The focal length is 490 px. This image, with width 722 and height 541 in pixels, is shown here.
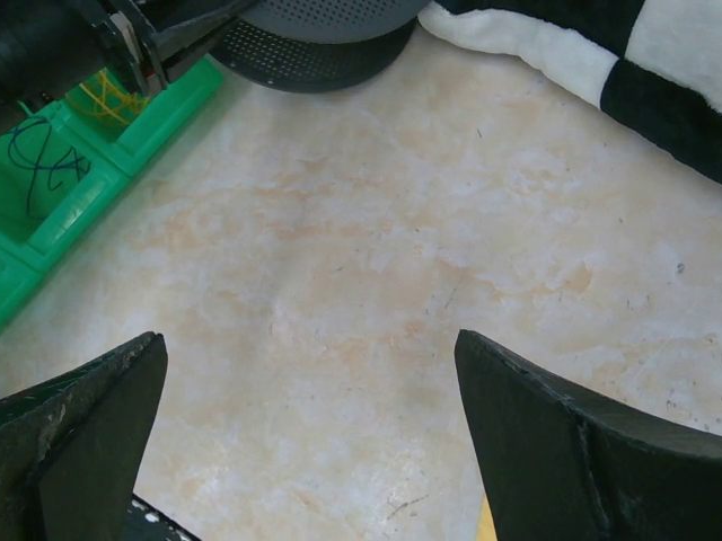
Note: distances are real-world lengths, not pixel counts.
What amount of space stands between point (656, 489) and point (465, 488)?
280mm

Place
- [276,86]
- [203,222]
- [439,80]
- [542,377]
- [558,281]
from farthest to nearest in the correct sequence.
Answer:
[203,222] → [439,80] → [276,86] → [558,281] → [542,377]

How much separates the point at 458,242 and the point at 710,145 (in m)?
0.15

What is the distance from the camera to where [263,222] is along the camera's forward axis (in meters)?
0.40

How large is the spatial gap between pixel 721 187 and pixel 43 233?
51.4 cm

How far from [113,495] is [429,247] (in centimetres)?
28.4

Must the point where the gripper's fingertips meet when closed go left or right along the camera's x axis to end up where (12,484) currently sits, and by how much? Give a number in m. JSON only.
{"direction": "left", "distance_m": 0.037}

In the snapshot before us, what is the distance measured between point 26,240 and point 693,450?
0.49 m

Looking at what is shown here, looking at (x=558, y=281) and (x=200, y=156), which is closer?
(x=558, y=281)

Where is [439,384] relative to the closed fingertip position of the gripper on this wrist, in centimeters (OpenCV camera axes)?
(6.8, 5.7, 19.0)

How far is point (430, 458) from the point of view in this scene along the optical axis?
32.9 cm

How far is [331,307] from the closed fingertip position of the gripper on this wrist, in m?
0.22

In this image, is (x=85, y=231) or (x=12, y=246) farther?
(x=85, y=231)

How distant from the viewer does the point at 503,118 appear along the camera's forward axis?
36.5 cm

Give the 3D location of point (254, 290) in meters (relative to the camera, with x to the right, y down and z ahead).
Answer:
(-0.087, 0.016, 0.390)

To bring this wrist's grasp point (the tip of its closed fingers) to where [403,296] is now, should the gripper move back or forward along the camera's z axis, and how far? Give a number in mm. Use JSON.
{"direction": "forward", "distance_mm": 209}

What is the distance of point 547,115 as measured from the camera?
358mm

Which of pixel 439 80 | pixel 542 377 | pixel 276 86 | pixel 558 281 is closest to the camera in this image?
pixel 542 377

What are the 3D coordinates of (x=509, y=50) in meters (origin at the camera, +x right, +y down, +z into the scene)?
(0.101, -0.152, 0.345)

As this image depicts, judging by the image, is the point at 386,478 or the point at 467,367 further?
the point at 386,478

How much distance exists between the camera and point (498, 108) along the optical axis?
1.209 ft

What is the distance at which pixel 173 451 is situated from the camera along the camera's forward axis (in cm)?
38.0

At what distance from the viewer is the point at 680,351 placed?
0.31m

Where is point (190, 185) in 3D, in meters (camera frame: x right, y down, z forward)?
(-0.155, -0.077, 0.430)

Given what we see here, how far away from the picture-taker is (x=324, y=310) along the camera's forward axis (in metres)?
0.37

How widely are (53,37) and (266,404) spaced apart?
0.27 meters

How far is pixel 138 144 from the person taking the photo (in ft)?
1.33
